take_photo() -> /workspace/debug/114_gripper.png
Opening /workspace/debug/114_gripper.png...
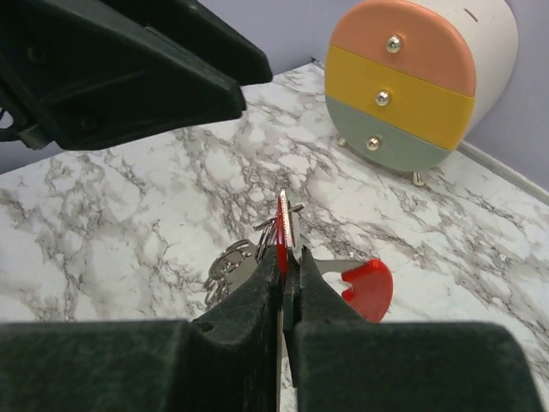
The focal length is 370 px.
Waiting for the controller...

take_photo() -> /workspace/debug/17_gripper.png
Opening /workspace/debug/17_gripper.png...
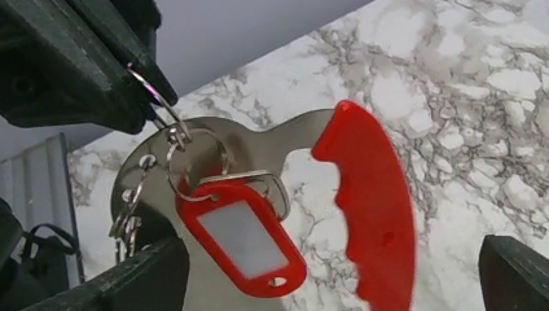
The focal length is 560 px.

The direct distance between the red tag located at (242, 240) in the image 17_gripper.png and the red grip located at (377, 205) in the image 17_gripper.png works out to 1.8 inches.
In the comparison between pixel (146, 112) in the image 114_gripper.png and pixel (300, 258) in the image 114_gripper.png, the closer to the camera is pixel (300, 258) in the image 114_gripper.png.
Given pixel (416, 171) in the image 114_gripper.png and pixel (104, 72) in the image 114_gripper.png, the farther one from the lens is pixel (416, 171) in the image 114_gripper.png.
